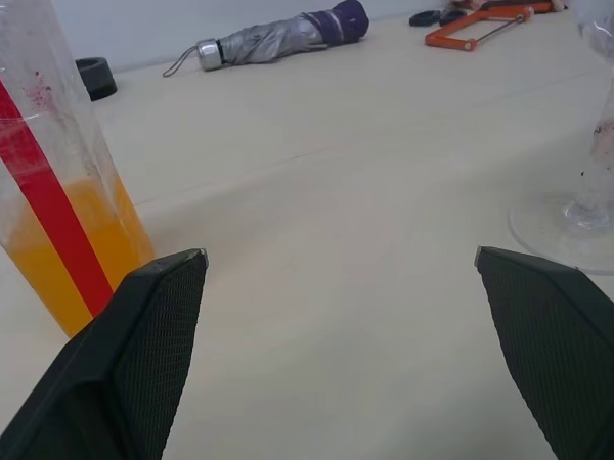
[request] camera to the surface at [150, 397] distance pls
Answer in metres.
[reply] 0.07 metres
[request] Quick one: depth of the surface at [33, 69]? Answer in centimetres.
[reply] 12 centimetres
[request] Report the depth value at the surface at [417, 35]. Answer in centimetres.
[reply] 58 centimetres
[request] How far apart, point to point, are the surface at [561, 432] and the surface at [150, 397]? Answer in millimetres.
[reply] 71 millimetres
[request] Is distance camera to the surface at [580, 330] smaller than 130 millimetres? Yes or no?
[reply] yes
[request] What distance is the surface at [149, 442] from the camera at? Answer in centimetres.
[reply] 7 centimetres
